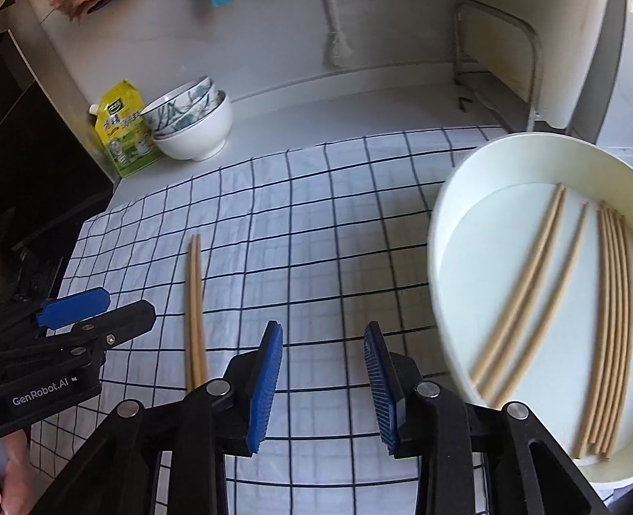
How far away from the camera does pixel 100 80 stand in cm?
37.6

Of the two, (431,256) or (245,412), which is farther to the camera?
(431,256)

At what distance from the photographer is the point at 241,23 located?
35.1cm

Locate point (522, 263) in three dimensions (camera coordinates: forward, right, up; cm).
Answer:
(20.6, 16.8, -0.4)

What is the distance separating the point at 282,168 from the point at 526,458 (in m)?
0.355

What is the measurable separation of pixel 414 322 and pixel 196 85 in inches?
15.46

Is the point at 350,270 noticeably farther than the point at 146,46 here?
No

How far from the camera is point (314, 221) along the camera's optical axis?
314 millimetres

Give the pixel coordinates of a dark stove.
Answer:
(3, 223)

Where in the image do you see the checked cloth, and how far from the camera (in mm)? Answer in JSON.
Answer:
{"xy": [321, 198], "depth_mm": 328}

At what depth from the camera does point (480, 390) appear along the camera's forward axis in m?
0.165

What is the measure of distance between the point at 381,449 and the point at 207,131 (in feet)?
1.415

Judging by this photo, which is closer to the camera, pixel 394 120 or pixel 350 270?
pixel 350 270

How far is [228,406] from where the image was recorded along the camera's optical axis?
72 mm

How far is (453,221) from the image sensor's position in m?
0.232

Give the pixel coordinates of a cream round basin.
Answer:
(443,223)

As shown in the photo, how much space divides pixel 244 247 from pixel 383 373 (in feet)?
0.839

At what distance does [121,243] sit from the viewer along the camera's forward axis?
385mm

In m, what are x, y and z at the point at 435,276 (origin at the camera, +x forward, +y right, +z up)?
(0.160, 0.066, -0.011)

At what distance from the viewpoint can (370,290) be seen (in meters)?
0.257
